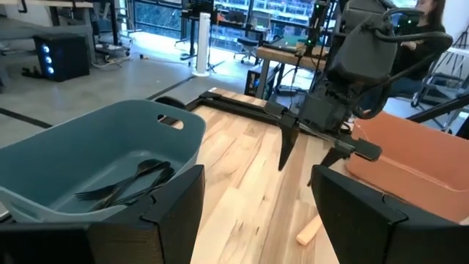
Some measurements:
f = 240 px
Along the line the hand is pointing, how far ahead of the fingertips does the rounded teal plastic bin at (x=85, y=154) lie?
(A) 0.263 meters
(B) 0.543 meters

(A) 0.263 meters

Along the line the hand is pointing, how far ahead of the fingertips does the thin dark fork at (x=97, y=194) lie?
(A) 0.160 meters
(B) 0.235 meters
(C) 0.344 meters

(B) 0.235 meters

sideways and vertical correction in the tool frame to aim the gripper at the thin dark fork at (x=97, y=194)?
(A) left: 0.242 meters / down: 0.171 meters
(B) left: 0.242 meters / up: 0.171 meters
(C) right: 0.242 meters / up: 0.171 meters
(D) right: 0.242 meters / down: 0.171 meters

(A) left: 0.242 meters / down: 0.171 meters

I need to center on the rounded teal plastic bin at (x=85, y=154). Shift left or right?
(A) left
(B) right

(A) left

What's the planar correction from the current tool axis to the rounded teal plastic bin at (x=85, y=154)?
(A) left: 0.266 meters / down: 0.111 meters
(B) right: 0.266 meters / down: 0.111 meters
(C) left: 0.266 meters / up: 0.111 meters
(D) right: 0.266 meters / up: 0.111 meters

(A) left: 0.266 meters / down: 0.111 meters

